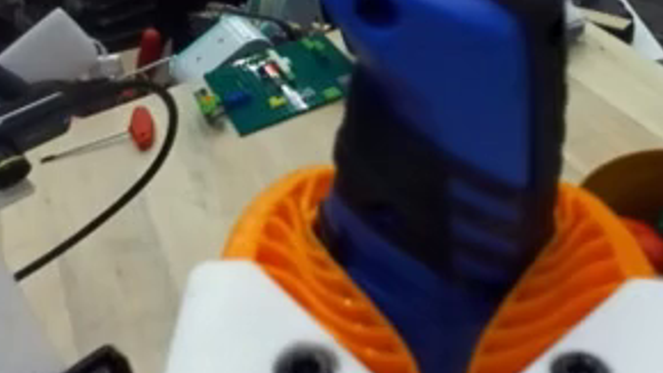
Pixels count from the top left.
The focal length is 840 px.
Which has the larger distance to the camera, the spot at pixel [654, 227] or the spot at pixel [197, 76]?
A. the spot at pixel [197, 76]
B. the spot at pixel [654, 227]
A

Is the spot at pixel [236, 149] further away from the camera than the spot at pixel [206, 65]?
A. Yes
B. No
B

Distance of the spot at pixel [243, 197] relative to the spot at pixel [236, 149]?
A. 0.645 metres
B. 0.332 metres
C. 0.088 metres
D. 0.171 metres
C

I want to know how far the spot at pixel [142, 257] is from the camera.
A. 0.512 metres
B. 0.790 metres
B

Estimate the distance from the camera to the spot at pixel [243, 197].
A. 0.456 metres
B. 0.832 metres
B

